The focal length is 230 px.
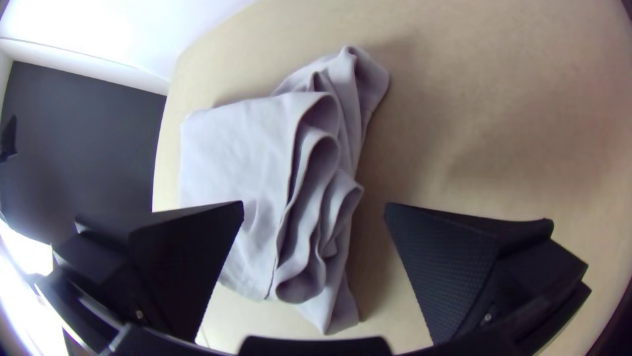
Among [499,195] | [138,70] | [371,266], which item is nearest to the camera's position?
[499,195]

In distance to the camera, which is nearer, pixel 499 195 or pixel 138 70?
pixel 499 195

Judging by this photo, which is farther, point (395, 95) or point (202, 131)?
point (202, 131)

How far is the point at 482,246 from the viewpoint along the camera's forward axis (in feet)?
0.141

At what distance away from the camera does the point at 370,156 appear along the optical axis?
0.518 feet

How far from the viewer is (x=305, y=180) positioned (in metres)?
0.120

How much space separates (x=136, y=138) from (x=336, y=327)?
5.329 feet

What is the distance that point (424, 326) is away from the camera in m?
0.110

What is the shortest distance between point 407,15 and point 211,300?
17.70 inches

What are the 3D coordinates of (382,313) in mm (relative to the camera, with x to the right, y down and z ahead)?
(50, 121, 131)

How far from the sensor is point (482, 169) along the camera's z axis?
0.357ft

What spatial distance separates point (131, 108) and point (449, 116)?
1.675 m

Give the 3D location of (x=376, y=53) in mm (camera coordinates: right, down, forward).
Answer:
(49, -77, 164)

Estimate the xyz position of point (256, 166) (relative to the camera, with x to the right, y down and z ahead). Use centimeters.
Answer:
(-4.1, 1.1, 15.6)

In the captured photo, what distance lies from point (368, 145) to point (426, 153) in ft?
0.141

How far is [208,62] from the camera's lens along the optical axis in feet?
1.221

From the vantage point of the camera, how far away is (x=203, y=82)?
0.369m

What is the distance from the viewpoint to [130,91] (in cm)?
111.2

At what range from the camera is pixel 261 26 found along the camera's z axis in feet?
0.903

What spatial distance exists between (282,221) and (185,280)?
70mm

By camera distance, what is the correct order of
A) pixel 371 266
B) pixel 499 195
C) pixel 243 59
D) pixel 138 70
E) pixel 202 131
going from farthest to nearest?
1. pixel 138 70
2. pixel 243 59
3. pixel 202 131
4. pixel 371 266
5. pixel 499 195

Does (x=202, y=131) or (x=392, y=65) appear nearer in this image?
(x=392, y=65)

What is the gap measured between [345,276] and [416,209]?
10.2 cm
